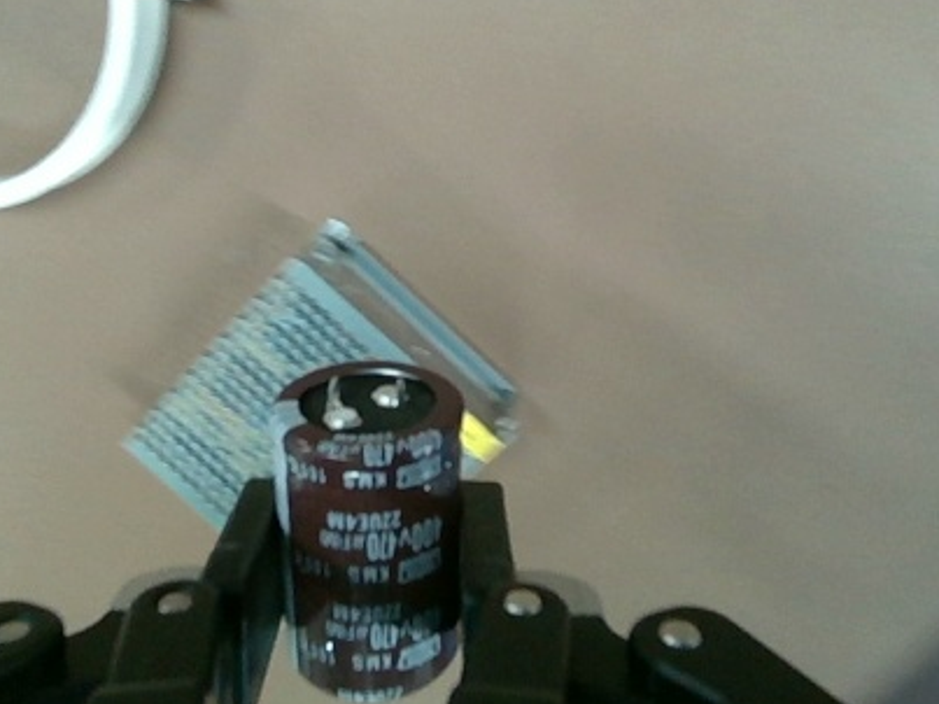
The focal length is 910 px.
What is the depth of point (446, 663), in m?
0.144
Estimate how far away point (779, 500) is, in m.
0.353
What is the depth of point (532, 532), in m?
0.373
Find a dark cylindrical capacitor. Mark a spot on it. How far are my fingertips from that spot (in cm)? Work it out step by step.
Where the fingertips would meet: at (370, 563), depth ≈ 16.4 cm
Dark cylindrical capacitor: at (364, 432), depth ≈ 13.5 cm
Forward = object depth − fingertip depth = 13.5 − 16.4 = -2.9 cm
Right of the fingertips ≈ 0.1 cm
Down from the fingertips ≈ -3.1 cm
Total distance = √(forward² + right² + down²) = √((-2.9)² + 0.1² + (-3.1)²) = 4.2 cm
